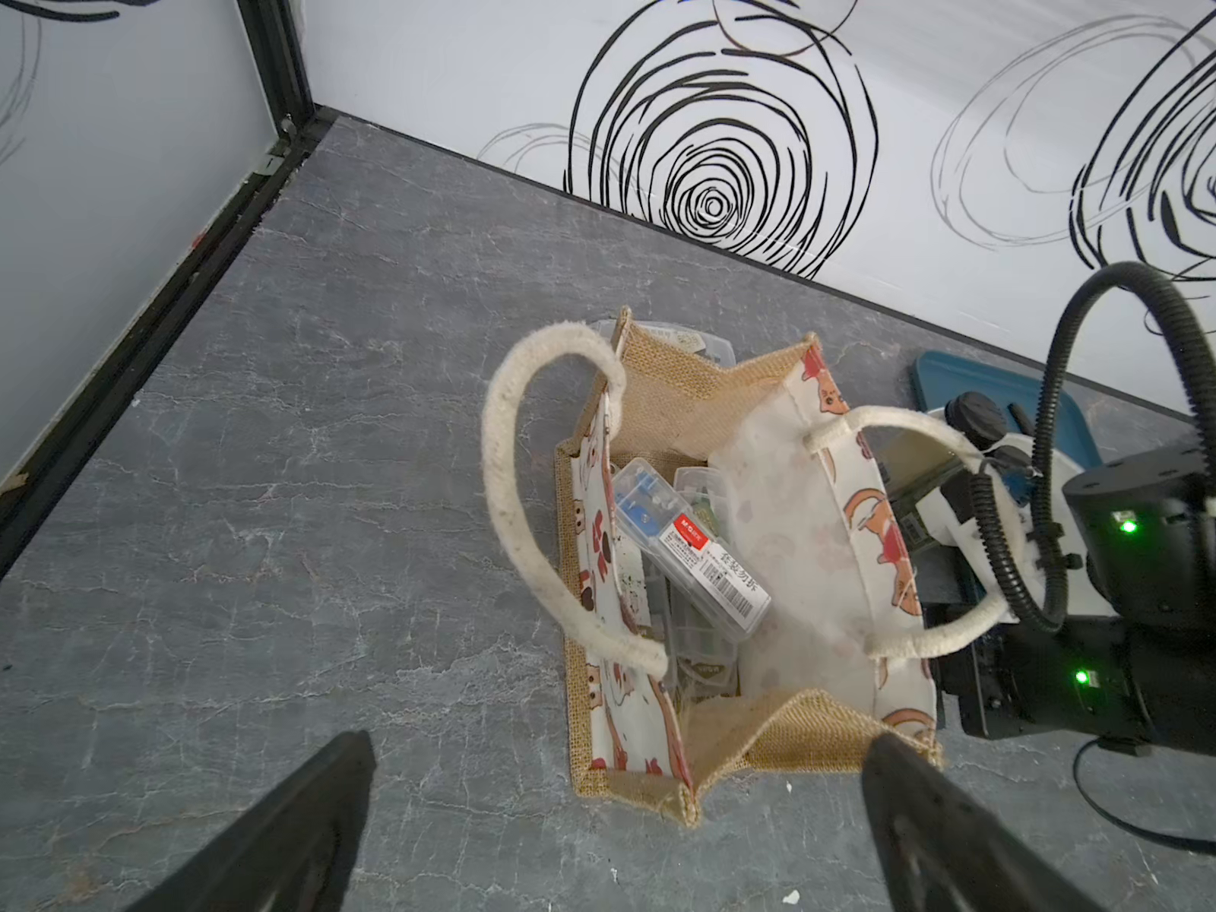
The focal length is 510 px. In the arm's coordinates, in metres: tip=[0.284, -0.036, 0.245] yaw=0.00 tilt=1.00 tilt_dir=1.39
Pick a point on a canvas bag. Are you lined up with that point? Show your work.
Canvas bag: at (650, 755)
Spot straight below the gripper: (505, 756)
Gap right in the image ≈ 0.052 m
Gap up in the image ≈ 0.000 m
Image right, in the arm's axes = (cos(yaw), sin(yaw)) = (cos(0.00), sin(0.00)) = (1.000, 0.000)
Image up, in the arm's axes = (-sin(yaw), cos(yaw)) = (0.000, 1.000)
Move = gap right × image right + gap up × image up = 0.052 × (1.000, 0.000) + 0.000 × (0.000, 1.000) = (0.052, 0.000) m
New position = tip + move = (0.284, -0.036) + (0.052, 0.000) = (0.336, -0.036) m
Distance to move = √(0.052² + 0.000²) = 0.052 m
Lined up (within 0.02 m)? 0.052 ≥ 0.02, so no
